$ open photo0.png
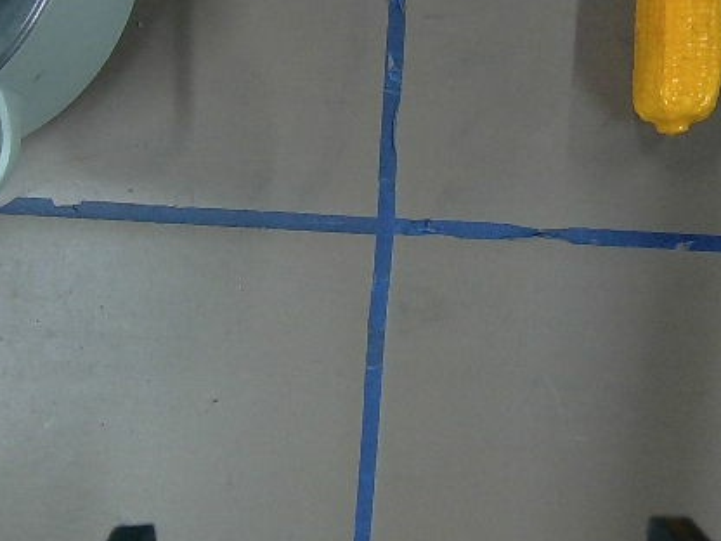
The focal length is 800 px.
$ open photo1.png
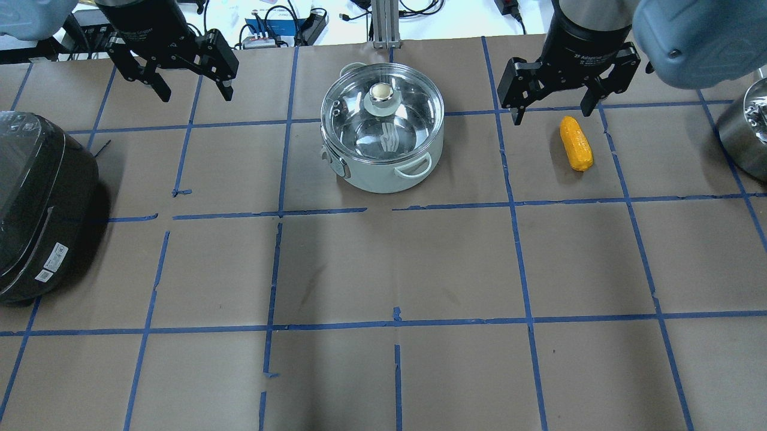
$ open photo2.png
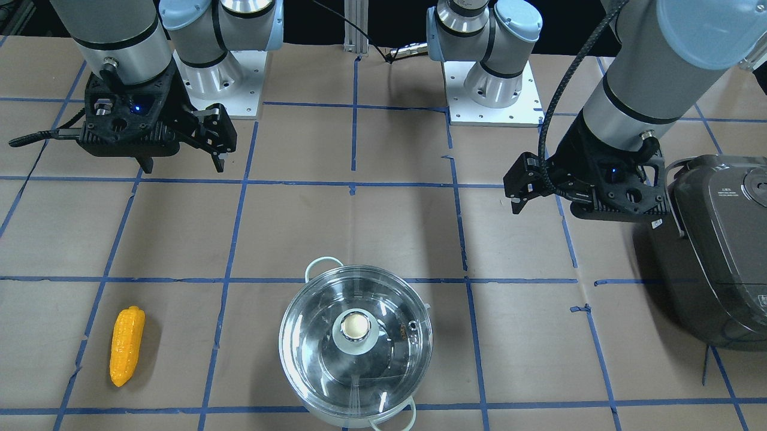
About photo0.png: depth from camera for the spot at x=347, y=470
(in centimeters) About 48.2 centimetres.
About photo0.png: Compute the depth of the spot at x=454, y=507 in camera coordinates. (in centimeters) About 49.0 centimetres.
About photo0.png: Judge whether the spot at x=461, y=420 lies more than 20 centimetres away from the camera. Yes.
